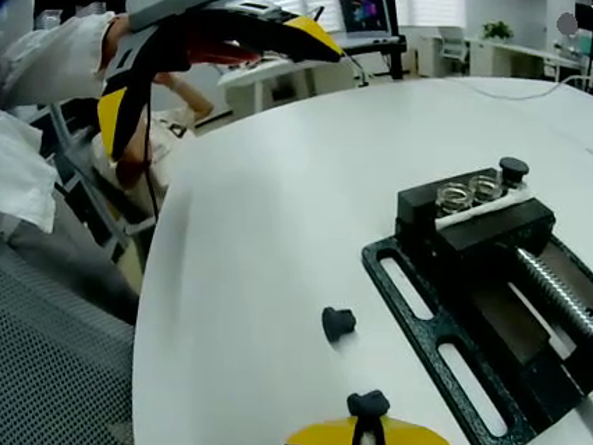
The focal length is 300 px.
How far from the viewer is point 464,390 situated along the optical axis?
0.102 metres

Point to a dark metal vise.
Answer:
[514,301]

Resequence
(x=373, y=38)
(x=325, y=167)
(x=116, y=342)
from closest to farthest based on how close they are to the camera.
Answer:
(x=116, y=342)
(x=325, y=167)
(x=373, y=38)

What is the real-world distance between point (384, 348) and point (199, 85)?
4.358 m

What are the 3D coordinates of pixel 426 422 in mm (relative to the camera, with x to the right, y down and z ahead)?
(55, 89, 100)

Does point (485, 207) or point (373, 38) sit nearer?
point (485, 207)

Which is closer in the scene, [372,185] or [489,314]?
[489,314]

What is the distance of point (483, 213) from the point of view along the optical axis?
0.441ft

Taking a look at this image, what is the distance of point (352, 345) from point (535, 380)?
9.4 centimetres

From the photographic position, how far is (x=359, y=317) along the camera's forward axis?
6.17 inches

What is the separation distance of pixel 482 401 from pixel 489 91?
64.1 centimetres

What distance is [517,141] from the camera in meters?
0.294

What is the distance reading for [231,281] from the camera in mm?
209

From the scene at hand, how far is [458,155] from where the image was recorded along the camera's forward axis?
28.2 centimetres

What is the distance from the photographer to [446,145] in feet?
0.998

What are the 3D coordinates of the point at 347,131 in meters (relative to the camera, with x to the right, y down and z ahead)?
(0.064, -0.126, 0.389)

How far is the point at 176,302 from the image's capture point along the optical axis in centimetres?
20.9

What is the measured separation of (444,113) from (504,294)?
37.3 cm

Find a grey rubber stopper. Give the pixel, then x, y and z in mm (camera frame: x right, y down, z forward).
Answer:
[368, 405], at (29, 79, 108)
